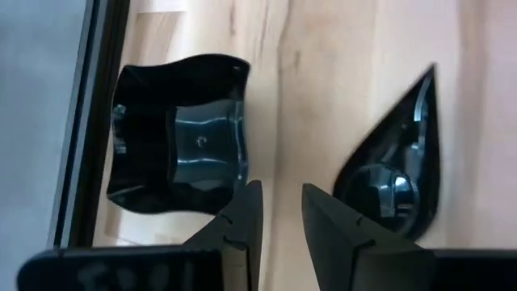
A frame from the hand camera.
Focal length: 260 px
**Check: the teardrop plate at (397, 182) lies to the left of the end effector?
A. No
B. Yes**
A

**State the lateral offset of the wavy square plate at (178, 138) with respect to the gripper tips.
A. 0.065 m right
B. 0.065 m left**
B

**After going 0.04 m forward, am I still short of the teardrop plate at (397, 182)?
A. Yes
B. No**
B

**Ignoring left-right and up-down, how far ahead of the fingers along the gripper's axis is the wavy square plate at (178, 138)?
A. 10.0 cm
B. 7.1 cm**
B

